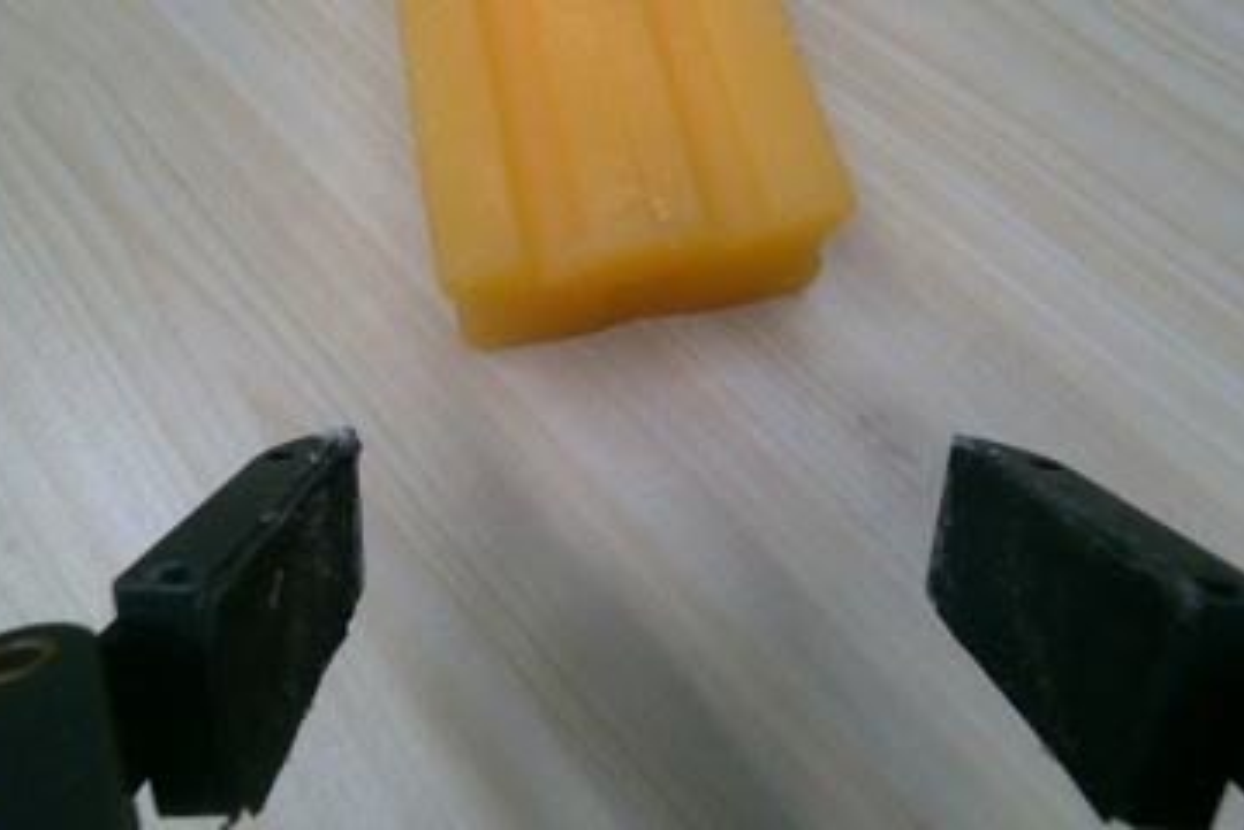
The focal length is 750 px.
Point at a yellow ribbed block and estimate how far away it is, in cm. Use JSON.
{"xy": [637, 191], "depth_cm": 12.6}
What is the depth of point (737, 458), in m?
0.141
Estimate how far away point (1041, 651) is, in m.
0.077
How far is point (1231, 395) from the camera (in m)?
0.141
